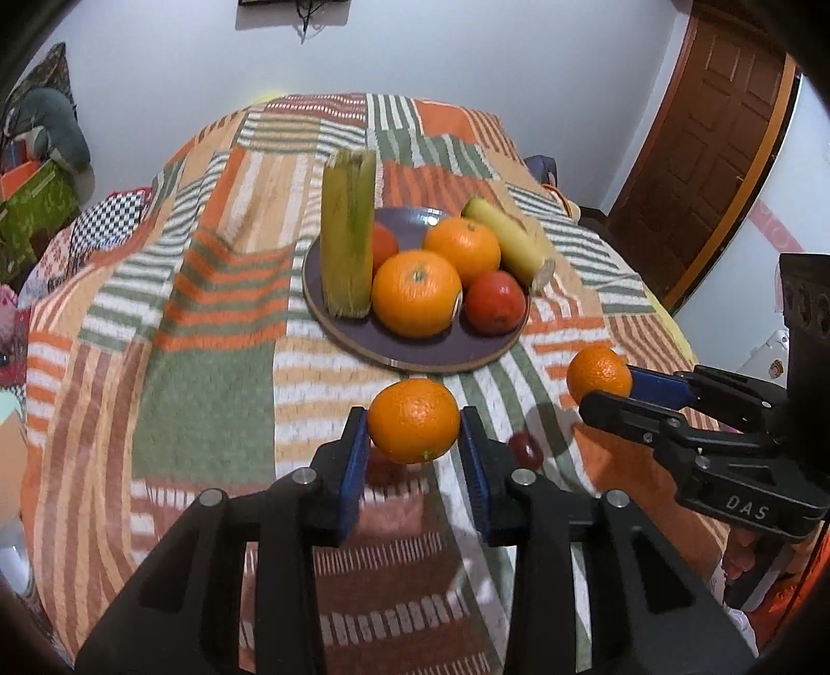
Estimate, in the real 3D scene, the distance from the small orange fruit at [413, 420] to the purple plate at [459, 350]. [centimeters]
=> 13.4 centimeters
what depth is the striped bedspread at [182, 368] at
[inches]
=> 7.1 inches
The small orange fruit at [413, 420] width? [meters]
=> 0.032 meters
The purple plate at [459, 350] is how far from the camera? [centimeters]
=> 23.2 centimeters
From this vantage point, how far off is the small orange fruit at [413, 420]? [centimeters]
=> 10.3 centimeters
